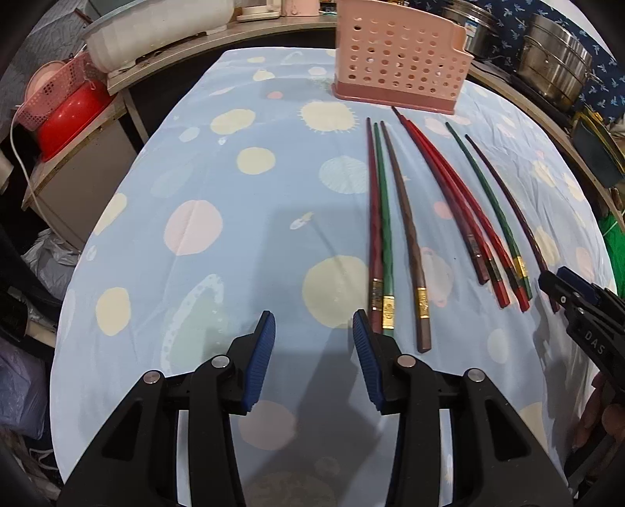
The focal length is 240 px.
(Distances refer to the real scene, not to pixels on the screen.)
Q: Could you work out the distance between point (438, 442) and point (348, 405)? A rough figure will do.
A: Roughly 0.08 m in a straight line.
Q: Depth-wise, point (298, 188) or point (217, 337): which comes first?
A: Point (217, 337) is nearer.
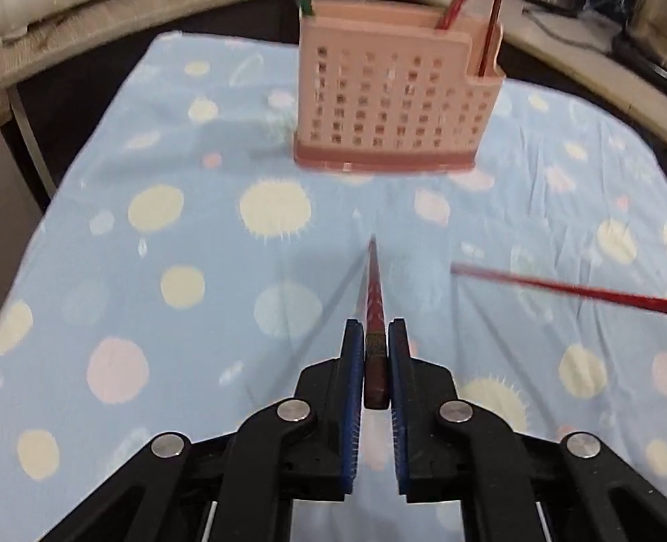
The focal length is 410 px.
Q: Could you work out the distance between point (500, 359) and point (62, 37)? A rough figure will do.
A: Roughly 0.65 m in a straight line.
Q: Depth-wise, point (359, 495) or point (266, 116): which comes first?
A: Point (359, 495) is nearer.
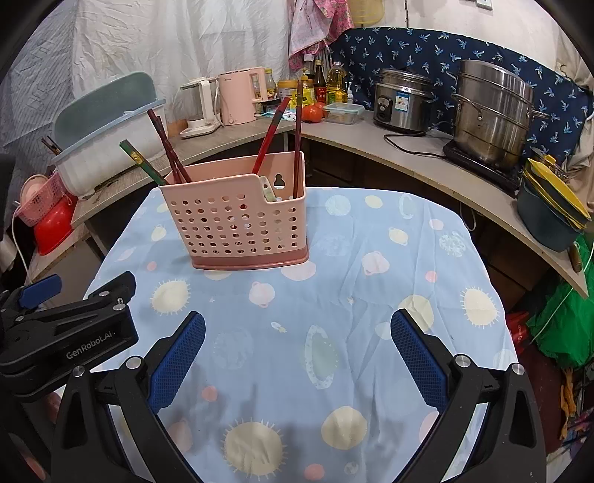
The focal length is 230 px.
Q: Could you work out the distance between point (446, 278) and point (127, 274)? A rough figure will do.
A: Roughly 0.38 m in a straight line.
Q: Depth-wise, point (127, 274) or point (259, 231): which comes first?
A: Point (127, 274) is nearer.
